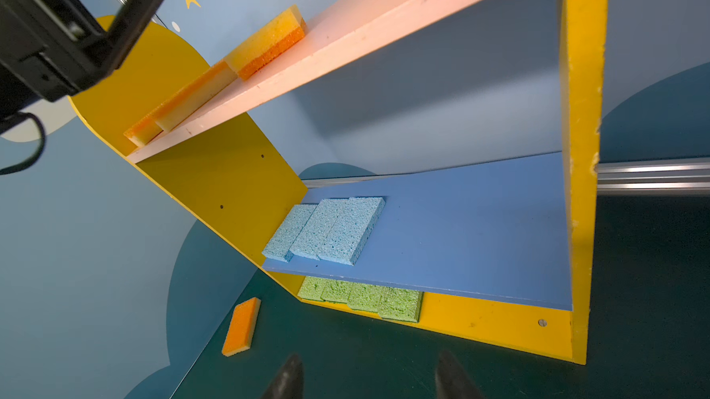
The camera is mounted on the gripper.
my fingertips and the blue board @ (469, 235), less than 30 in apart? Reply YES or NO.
YES.
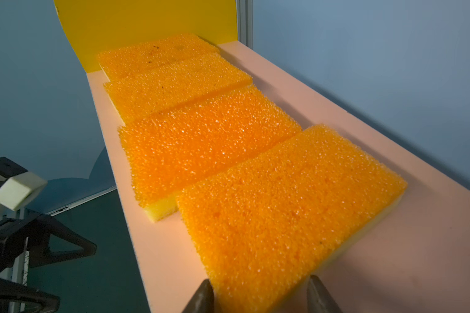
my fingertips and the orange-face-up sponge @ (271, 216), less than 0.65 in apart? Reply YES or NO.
NO.
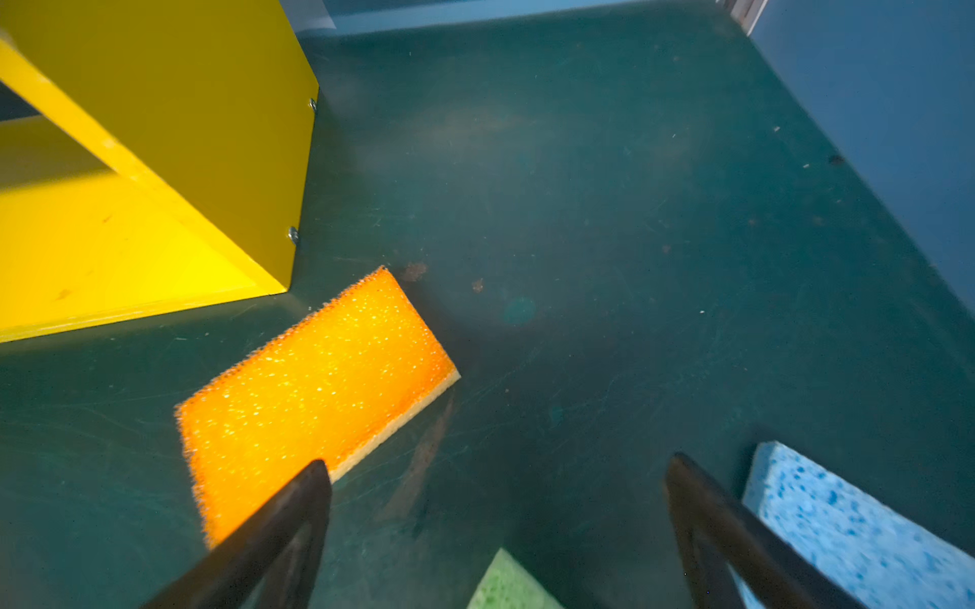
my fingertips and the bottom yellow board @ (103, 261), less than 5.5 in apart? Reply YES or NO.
NO.
